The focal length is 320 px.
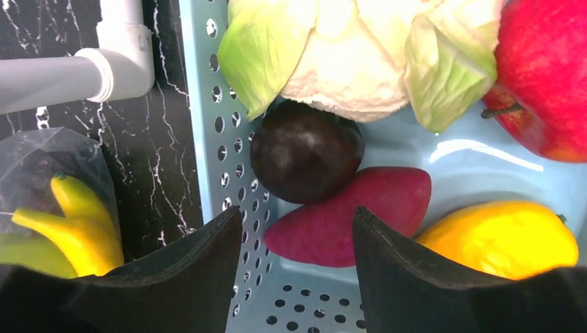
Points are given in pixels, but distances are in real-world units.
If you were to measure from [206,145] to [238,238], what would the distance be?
0.158ft

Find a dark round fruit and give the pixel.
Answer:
(305, 149)

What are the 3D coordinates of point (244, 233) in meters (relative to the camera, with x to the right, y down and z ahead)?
(-0.032, 0.043, 0.205)

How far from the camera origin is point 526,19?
11.4 centimetres

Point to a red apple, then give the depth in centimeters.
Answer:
(556, 72), 10.7 centimeters

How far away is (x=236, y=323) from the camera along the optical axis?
0.203m

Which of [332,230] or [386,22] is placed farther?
[332,230]

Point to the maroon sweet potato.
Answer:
(348, 216)

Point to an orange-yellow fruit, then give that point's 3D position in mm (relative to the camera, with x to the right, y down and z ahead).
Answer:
(501, 237), at (108, 37, 160)

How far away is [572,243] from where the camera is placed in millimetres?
158

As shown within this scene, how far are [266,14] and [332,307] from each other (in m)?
0.188

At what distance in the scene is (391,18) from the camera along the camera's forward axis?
0.359 feet

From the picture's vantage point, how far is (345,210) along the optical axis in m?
0.177

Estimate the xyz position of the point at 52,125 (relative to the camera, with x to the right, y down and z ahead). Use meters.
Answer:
(-0.229, -0.039, 0.304)

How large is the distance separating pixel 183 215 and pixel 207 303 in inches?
8.07

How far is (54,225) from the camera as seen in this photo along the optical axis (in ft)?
0.811

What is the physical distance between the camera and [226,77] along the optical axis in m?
0.153

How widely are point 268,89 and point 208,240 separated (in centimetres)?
7.1

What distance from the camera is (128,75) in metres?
0.212

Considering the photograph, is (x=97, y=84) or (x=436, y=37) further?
(x=97, y=84)
